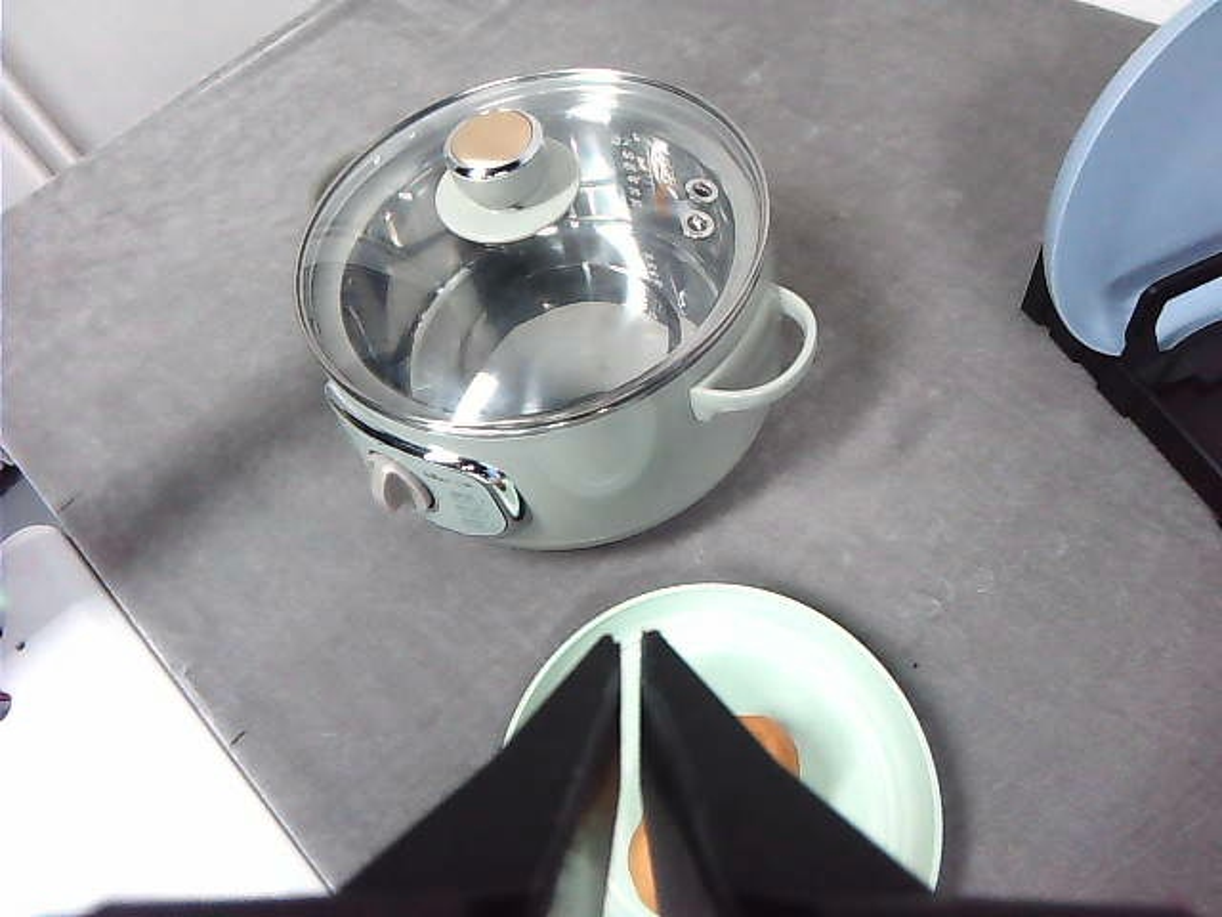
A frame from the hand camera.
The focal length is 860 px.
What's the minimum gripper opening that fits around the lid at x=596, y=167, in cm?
Probably around 23.8 centimeters.

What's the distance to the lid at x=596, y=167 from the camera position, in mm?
The camera is 499 millimeters from the lid at x=596, y=167.

